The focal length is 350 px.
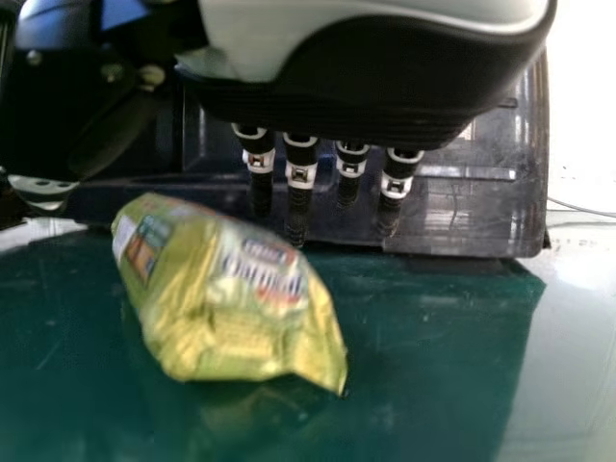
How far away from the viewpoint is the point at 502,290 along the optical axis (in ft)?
0.562

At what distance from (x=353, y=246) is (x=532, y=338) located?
14.8 cm

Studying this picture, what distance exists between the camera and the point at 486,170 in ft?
0.612

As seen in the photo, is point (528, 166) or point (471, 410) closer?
point (471, 410)

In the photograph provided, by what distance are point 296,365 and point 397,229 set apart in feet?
0.430

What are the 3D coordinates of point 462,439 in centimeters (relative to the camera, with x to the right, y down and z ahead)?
(3.3, 5.4, 6.7)

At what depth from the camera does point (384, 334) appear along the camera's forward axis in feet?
0.410

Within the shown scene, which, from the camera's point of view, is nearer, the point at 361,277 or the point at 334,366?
the point at 334,366

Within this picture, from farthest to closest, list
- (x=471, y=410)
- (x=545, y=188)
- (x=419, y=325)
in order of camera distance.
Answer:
1. (x=545, y=188)
2. (x=419, y=325)
3. (x=471, y=410)

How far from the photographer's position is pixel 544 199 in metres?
0.182

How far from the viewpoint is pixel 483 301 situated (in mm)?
155

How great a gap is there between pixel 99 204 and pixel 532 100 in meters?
0.344

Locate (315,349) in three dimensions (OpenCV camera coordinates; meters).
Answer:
(-0.002, 0.036, 0.086)

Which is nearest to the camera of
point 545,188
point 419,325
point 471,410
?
point 471,410

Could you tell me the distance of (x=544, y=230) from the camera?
0.186 meters

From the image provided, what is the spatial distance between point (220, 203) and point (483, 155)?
0.593 feet

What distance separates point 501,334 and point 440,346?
29 mm

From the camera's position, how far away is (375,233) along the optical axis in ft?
0.757

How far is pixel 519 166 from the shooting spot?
0.182 meters

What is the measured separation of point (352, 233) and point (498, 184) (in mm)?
98

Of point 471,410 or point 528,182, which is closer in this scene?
point 471,410

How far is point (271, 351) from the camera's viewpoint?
8.2 cm

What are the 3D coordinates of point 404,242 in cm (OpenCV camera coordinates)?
(4.8, 1.9, 20.0)
